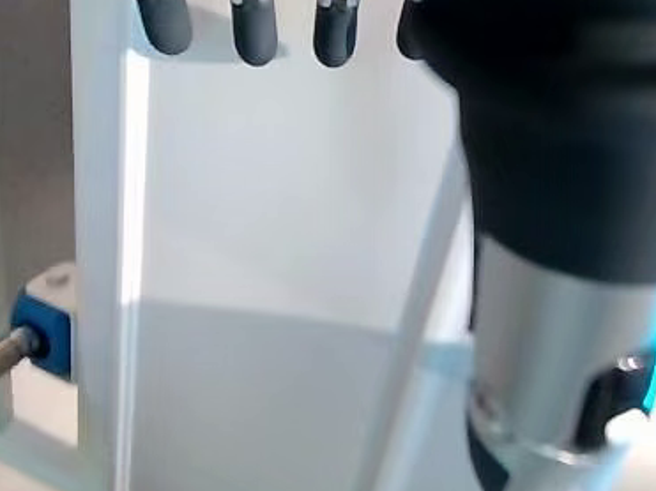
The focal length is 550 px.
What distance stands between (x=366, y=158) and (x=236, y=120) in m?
0.055

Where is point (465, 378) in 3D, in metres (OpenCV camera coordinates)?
(0.057, 0.056, 0.235)

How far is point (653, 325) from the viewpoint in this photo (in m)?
0.069

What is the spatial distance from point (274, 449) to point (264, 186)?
13.7 centimetres

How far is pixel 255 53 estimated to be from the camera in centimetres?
17.0

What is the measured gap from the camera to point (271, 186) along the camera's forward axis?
0.230 meters

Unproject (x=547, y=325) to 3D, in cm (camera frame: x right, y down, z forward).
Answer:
(2.8, 1.0, 7.3)

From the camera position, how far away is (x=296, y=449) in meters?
0.276

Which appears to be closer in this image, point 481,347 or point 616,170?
point 616,170

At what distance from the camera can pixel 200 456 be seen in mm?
298

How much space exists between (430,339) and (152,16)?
15.9 centimetres

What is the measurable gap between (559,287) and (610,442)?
27 millimetres

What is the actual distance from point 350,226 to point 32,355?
0.297 metres

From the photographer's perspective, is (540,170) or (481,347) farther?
(481,347)

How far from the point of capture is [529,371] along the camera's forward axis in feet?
0.254

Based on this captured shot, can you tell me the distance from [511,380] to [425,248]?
0.460 feet

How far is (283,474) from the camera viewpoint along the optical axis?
0.930 ft

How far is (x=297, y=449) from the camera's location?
0.903 feet

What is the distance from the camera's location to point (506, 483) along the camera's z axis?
3.54 inches

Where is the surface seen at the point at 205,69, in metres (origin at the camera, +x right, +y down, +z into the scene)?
(-0.048, -0.069, 0.215)
